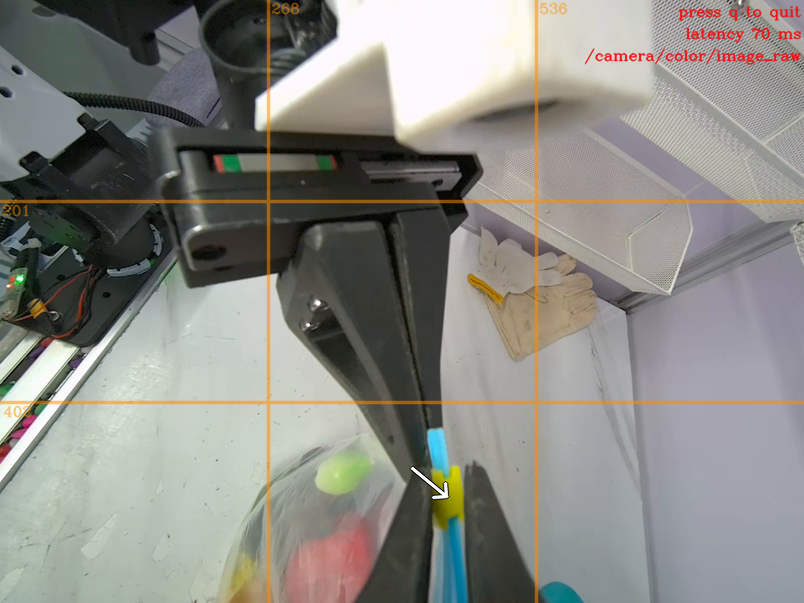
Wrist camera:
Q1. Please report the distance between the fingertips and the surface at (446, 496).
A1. Around 0.7 cm to the surface at (446, 496).

